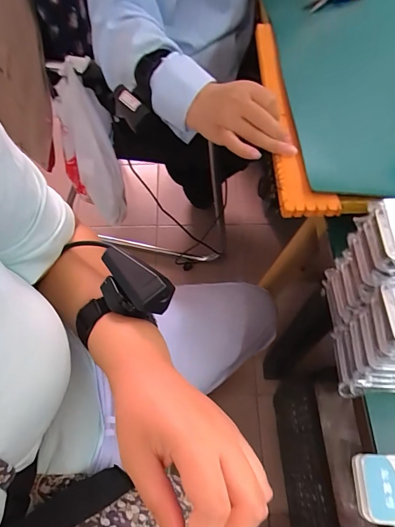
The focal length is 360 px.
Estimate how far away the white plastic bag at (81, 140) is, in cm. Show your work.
Edges: (72, 55), (105, 220)
Real span ≈ 44.4 cm
Apparent span = √((105 − 72)² + (220 − 55)²) = 168 px
Depth = focal length × real span / apparent span = 360 × 44.4 / 168 = 95.1 cm
